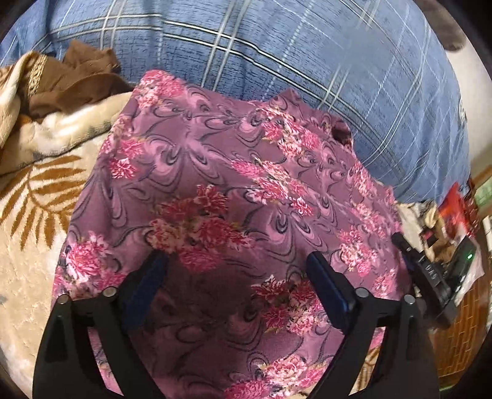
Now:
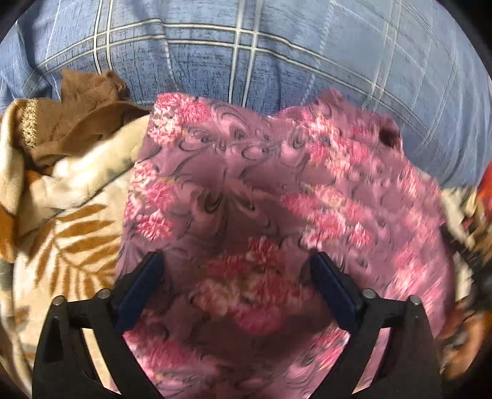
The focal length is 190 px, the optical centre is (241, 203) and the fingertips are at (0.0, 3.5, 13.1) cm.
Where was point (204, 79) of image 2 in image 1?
[184, 69]
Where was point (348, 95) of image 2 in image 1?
[303, 98]
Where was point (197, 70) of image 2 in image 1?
[179, 61]
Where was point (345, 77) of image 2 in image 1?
[302, 82]
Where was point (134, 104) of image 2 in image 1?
[123, 80]
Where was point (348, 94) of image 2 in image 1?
[303, 97]
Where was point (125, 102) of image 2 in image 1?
[117, 75]
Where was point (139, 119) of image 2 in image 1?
[123, 93]
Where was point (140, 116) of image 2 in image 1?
[124, 91]
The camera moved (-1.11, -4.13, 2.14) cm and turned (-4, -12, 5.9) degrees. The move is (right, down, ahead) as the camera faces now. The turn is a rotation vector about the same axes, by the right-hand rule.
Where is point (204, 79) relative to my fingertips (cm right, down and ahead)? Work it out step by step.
Match in image 1: (184, 69)
Lens distortion: too large to triangulate
Depth ≈ 14.4 cm
Right of the camera ≈ -3.4 cm
Down from the camera ≈ -11.5 cm
Offset = (right, down, depth) − fingertips = (-3.4, -11.5, 14.4) − (0.0, 3.5, 13.1) = (-3.4, -15.0, 1.3) cm
Between the fingers? no
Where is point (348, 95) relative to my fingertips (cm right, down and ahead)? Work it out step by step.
Match in image 1: (303, 98)
Lens distortion: too large to triangulate
Depth ≈ 15.5 cm
Right of the camera ≈ 11.4 cm
Down from the camera ≈ -11.6 cm
Offset = (right, down, depth) − fingertips = (11.4, -11.6, 15.5) − (0.0, 3.5, 13.1) = (11.4, -15.1, 2.4) cm
Between the fingers? no
